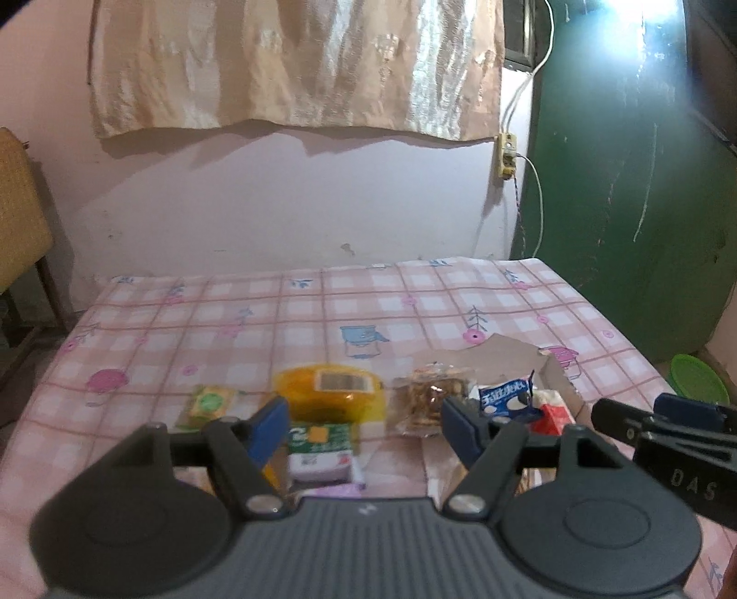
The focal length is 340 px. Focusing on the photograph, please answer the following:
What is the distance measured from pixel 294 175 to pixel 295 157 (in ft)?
0.172

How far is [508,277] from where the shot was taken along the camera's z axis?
56.8 cm

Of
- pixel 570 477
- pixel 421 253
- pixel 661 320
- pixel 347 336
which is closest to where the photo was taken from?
pixel 570 477

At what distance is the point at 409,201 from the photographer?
1.026m

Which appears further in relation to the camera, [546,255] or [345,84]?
[546,255]

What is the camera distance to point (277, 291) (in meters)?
0.501

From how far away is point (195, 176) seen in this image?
2.705 feet

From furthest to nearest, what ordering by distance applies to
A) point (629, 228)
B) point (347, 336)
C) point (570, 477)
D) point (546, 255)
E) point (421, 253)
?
point (421, 253)
point (546, 255)
point (629, 228)
point (347, 336)
point (570, 477)

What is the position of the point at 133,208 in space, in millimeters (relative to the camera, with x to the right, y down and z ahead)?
(-705, -347, 816)

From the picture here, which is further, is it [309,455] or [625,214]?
[625,214]

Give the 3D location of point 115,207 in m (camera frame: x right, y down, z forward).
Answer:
(-0.766, -0.354, 0.793)

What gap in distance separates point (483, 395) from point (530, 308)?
24.7 centimetres

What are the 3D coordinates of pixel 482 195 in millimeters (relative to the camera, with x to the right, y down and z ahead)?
(384, -432, 1062)

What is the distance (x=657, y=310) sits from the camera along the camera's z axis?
68.1 cm

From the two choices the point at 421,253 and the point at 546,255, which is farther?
the point at 421,253

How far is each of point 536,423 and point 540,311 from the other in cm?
25.0

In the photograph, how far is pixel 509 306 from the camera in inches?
19.53

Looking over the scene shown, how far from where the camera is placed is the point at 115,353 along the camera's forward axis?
35.9cm

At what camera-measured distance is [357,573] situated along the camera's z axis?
0.140 feet

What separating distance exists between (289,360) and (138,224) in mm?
842

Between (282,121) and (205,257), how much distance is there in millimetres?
470

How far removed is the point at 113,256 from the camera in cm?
87.4

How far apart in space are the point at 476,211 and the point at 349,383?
38.85 inches
